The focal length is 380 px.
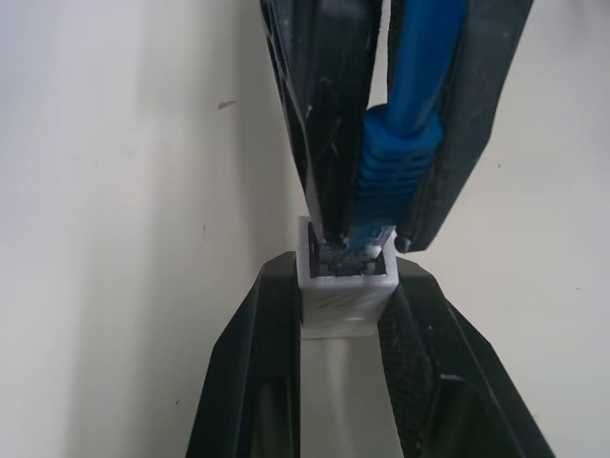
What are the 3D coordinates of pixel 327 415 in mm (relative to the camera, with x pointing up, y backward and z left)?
(-45, -92, -5)

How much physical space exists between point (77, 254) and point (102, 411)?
1.75 inches

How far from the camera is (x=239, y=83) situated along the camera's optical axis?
13.2 centimetres

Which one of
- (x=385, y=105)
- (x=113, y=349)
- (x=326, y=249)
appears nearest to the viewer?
(x=385, y=105)

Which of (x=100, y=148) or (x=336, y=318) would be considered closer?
(x=336, y=318)

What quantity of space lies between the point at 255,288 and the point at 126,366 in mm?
50

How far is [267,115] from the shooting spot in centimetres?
12.9

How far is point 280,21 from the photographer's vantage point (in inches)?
1.92

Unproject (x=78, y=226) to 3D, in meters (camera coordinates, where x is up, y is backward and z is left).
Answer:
(0.001, -0.112, 0.068)

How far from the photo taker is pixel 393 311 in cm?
7.8

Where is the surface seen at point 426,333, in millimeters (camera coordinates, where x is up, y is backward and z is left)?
(-18, -65, -21)

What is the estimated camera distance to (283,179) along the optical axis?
0.395ft

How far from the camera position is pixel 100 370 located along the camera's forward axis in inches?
3.85

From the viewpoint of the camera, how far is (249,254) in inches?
4.32

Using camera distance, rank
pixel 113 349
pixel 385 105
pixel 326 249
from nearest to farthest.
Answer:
1. pixel 385 105
2. pixel 326 249
3. pixel 113 349

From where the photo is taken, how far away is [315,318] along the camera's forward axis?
0.087 meters

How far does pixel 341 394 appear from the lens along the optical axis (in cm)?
9.3

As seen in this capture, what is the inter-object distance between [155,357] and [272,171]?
6.4 centimetres

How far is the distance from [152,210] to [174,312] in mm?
33

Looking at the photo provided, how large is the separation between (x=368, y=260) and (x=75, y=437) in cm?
8.5

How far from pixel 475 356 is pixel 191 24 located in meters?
0.145

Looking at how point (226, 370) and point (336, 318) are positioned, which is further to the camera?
point (336, 318)

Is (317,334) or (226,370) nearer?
(226,370)
